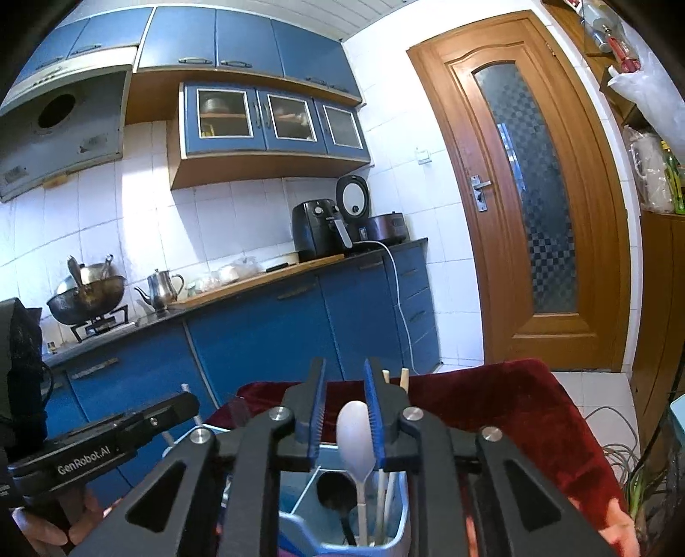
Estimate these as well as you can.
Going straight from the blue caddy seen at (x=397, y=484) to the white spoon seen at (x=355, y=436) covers 4.7 centimetres.
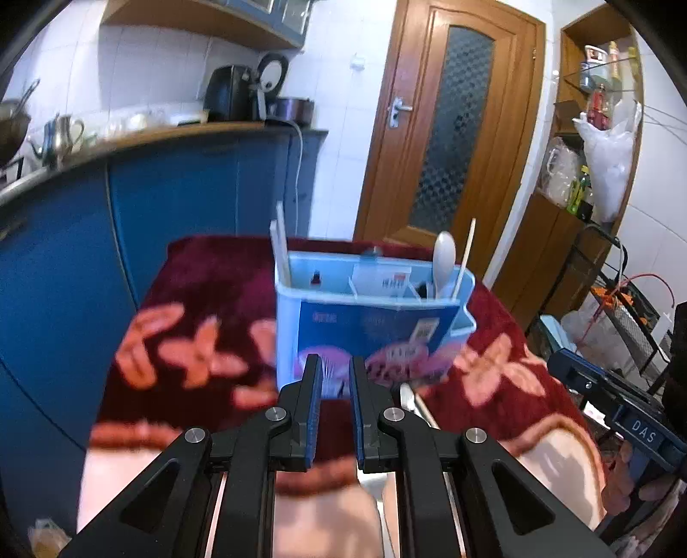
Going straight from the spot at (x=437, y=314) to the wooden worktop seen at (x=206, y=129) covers 70.1 centimetres.
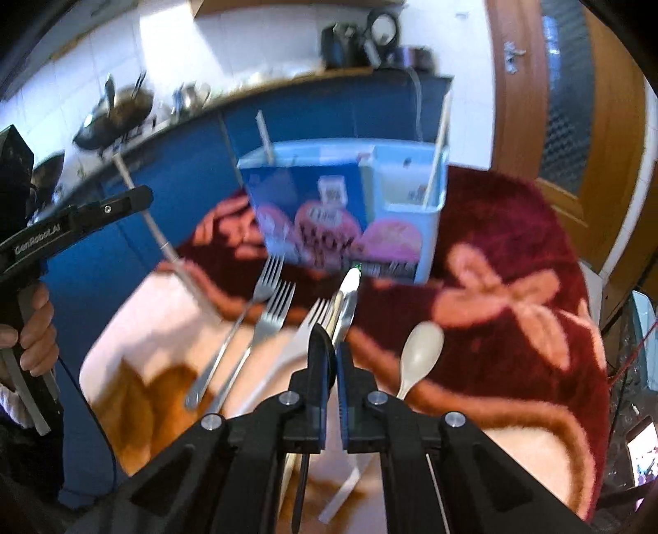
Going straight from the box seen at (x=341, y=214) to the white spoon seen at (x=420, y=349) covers 12.2 centimetres.
